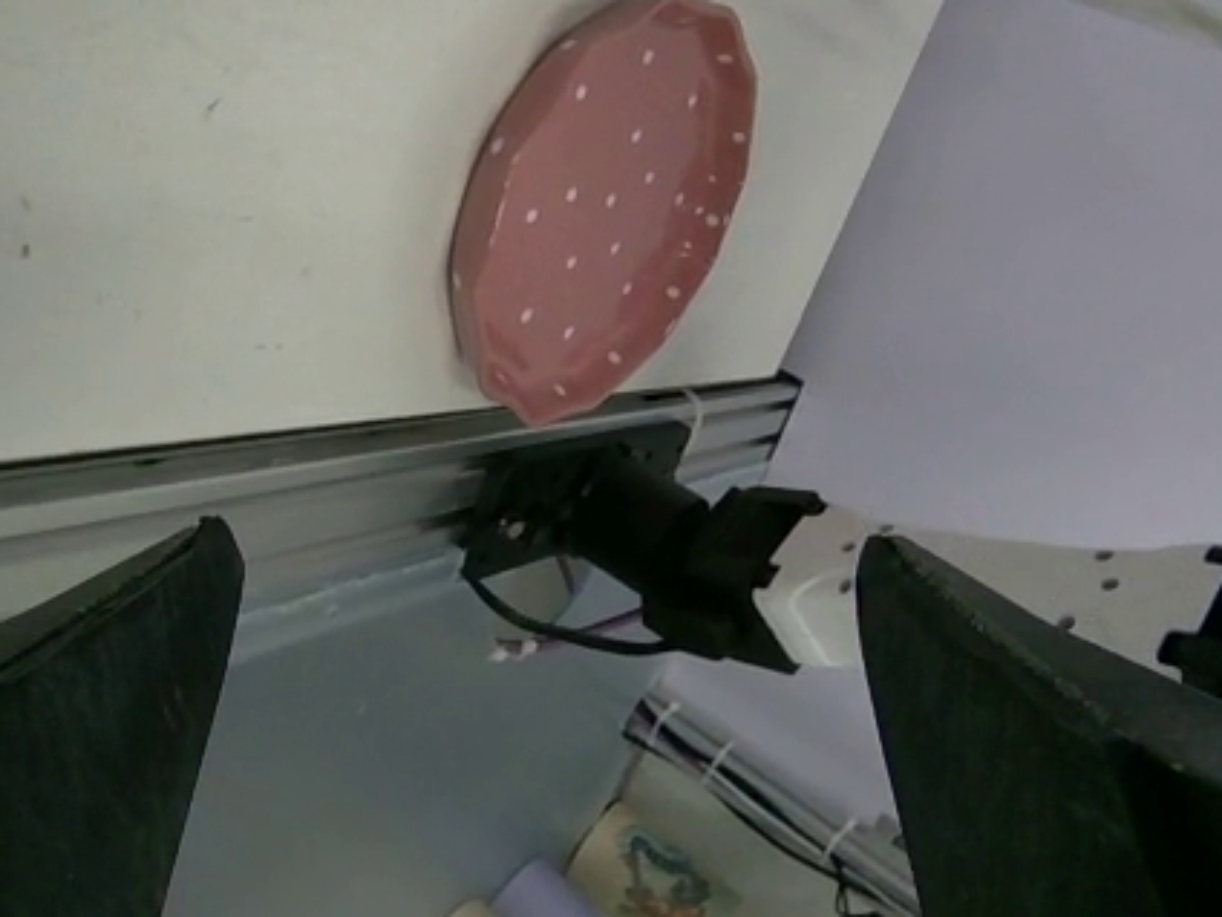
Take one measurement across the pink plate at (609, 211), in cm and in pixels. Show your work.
Physical size ≈ 18.5 cm
Edge pixels: (499, 402), (700, 0)
Size in the image = √((700 - 499)² + (402 - 0)²) = 449 px
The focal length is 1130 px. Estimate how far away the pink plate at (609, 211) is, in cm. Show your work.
Distance = focal length × physical size / size in the image = 1130 × 18.5 / 449 = 46.6 cm
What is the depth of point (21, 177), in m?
0.281
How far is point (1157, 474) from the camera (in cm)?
73.8
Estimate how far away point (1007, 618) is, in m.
0.109
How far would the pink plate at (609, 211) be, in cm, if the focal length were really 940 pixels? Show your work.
Distance = focal length × physical size / size in the image = 940 × 18.5 / 449 = 38.7 cm
